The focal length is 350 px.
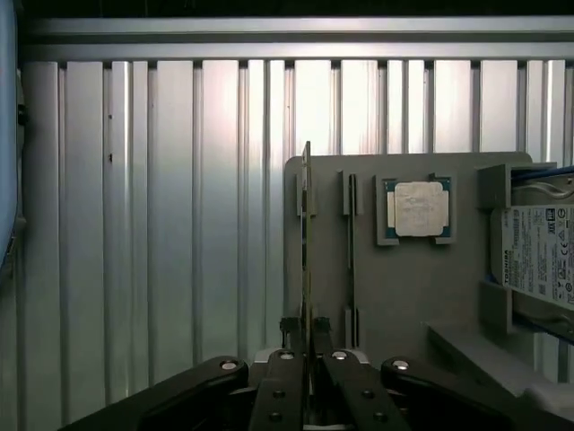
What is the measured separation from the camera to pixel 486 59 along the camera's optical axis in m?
0.304

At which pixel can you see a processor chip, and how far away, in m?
(421, 209), 0.282 m

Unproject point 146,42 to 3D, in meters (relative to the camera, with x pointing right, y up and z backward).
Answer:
(-0.123, 0.156, -0.308)

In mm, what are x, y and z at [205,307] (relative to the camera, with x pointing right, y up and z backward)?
(-70, -76, -307)

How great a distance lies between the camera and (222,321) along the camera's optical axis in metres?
0.306

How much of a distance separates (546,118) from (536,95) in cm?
2.1

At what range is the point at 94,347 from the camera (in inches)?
12.11

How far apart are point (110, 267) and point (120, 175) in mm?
81

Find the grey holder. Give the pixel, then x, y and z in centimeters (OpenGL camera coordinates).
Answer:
(404, 297), at (9.9, -6.6, -29.7)

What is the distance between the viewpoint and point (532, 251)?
0.237 meters

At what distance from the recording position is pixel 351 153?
30.3cm

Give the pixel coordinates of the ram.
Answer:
(305, 243)

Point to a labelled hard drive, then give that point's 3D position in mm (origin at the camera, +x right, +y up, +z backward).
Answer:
(538,260), at (167, -27, -231)

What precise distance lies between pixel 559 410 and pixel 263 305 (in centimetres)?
20.5

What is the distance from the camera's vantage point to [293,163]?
0.985 feet

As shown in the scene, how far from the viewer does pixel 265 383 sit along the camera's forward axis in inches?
3.55

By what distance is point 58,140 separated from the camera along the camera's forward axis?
0.309 meters

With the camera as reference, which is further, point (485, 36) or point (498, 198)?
point (485, 36)

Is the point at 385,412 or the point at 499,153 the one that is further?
the point at 499,153

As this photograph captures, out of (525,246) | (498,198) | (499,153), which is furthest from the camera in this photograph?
(499,153)

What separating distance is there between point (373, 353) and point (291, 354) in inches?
8.29
